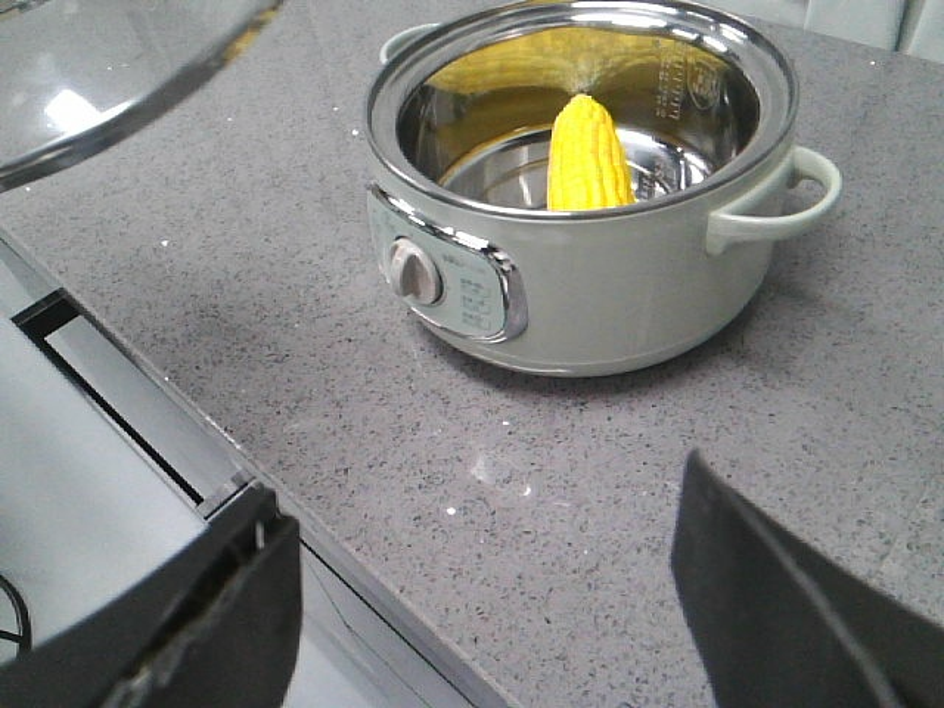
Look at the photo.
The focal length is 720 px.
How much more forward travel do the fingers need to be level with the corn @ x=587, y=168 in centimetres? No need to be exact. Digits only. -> 33
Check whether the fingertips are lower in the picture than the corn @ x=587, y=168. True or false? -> true
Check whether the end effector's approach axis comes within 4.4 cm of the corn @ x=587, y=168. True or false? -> false
